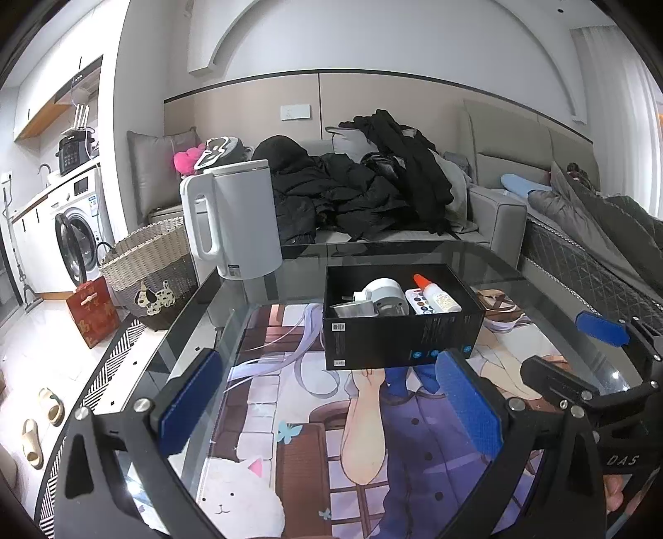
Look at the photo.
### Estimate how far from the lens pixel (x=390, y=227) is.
92.9 cm.

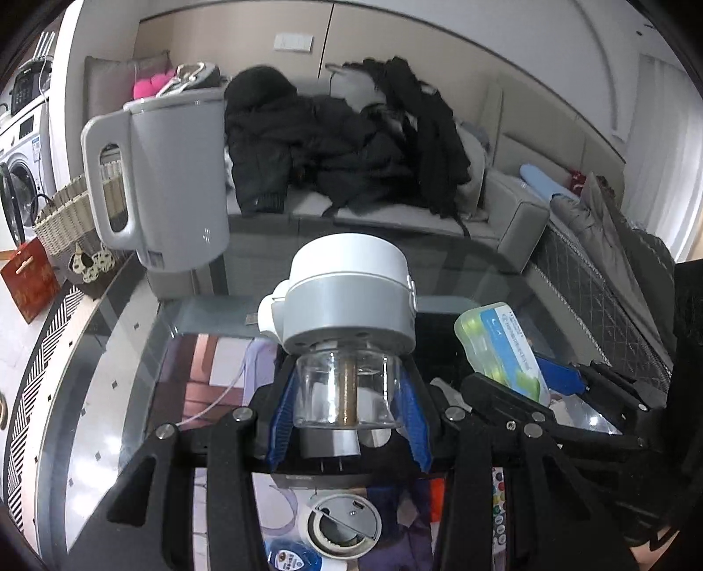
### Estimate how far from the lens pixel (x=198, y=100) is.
19.3 cm.

